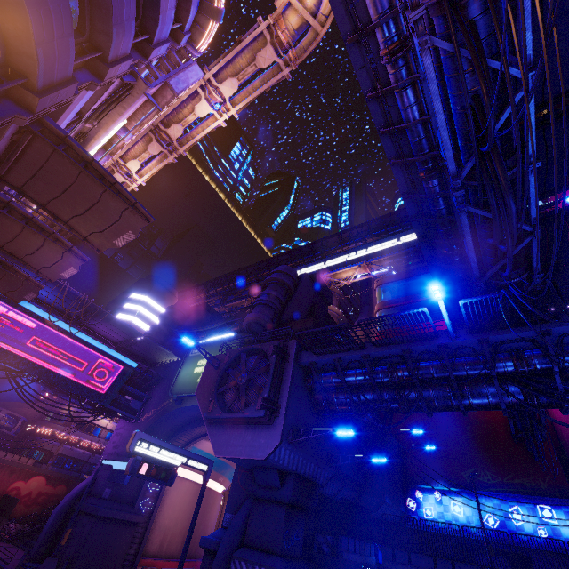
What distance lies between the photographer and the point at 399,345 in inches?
527

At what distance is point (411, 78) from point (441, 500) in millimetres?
30107

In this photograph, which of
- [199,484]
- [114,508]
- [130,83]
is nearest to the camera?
[130,83]

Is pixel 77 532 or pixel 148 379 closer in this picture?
pixel 77 532

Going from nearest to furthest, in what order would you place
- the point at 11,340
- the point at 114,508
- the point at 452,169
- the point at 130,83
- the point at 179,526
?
the point at 452,169 → the point at 130,83 → the point at 11,340 → the point at 114,508 → the point at 179,526

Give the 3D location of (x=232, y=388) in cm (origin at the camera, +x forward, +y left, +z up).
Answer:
(1619, 296, -589)

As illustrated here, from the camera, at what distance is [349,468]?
19.1 metres

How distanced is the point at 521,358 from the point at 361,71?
42.4 feet

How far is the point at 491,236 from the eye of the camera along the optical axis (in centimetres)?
1056

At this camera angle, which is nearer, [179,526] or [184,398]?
[184,398]

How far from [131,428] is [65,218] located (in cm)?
2480

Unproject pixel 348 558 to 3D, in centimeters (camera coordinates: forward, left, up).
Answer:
(1602, -363, -1544)

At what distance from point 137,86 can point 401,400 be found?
17.6m

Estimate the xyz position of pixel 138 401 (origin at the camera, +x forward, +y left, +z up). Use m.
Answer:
(28.48, 14.64, -11.71)

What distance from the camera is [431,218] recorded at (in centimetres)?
1513

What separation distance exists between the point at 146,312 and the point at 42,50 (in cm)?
5673

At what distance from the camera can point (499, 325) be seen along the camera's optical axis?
37.6 ft

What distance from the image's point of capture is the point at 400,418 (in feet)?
98.8

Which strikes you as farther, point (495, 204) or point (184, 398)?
point (184, 398)

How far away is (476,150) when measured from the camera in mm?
7539

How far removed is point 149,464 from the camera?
44.0ft

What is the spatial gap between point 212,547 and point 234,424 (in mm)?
7745

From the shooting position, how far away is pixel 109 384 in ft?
85.9
